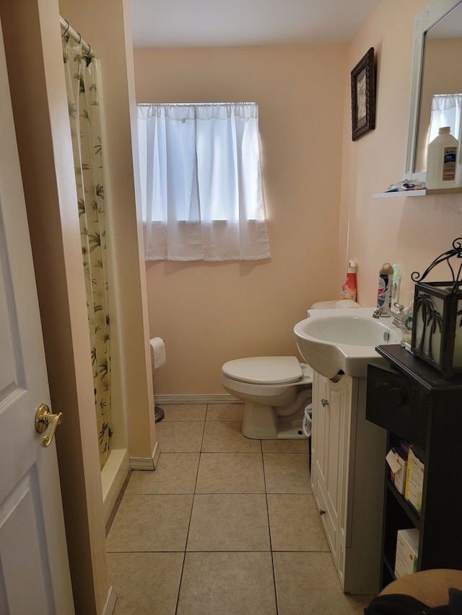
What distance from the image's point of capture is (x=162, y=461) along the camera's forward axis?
242 centimetres

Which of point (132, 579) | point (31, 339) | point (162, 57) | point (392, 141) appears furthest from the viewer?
point (162, 57)

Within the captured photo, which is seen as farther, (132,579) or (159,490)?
(159,490)

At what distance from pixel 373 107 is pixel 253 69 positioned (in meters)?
0.92

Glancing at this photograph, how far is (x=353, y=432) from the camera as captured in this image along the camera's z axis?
142 cm

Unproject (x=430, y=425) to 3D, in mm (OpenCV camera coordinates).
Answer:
(493, 291, 1022)

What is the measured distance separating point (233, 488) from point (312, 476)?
41 cm

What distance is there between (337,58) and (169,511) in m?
2.80

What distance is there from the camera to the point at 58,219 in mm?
1110

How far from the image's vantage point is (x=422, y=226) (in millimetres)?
1655

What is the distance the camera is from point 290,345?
303cm

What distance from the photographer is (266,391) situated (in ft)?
8.04

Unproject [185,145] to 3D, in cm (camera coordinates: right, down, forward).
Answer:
(-30, -106, 271)

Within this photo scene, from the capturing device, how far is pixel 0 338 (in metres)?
0.88

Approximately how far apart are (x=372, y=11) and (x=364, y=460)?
86.4 inches

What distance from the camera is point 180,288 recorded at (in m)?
2.95

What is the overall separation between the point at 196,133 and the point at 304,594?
8.32 ft

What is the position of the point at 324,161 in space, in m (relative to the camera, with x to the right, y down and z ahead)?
(0.62, -0.98, 2.75)

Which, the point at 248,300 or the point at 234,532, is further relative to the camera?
the point at 248,300

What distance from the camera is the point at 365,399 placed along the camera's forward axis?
142 centimetres

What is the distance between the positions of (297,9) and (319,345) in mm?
1797

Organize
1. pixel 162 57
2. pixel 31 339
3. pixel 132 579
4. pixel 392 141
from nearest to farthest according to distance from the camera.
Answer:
pixel 31 339 < pixel 132 579 < pixel 392 141 < pixel 162 57

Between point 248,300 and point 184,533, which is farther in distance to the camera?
point 248,300
